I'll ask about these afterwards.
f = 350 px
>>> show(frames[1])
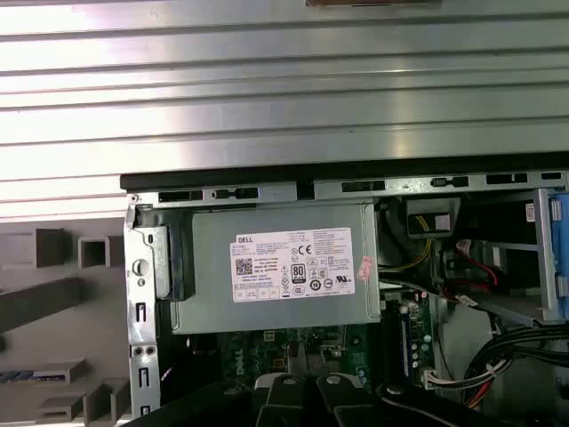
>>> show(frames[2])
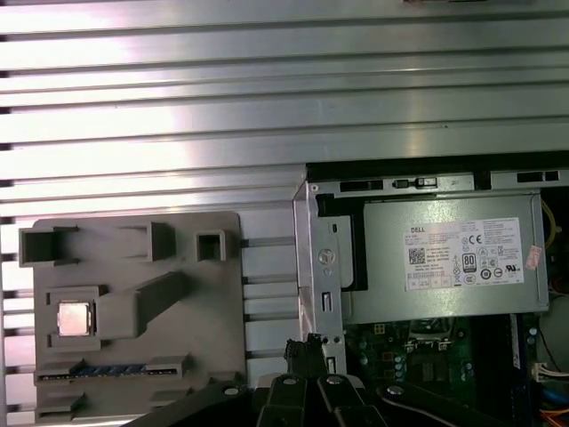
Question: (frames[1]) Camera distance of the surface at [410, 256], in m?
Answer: ~0.378 meters

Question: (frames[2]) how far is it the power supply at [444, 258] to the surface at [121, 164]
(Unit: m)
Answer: ~0.332 meters

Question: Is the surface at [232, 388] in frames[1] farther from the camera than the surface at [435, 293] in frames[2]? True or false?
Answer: false

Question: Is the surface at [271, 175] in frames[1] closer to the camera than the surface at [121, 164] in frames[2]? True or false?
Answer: true

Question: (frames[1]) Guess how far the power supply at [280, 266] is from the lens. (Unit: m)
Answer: ~0.224 meters

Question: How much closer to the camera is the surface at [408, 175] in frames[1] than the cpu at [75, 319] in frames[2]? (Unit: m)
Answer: 0.137 meters

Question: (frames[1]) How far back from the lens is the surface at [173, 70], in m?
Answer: ~0.386 meters

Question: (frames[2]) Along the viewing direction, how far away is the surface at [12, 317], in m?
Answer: ~0.374 meters

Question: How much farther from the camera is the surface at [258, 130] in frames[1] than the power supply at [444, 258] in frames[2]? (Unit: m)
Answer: 0.162 meters

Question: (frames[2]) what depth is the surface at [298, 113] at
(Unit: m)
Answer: ~0.387 meters

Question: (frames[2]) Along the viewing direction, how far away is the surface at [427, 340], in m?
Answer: ~0.361 meters

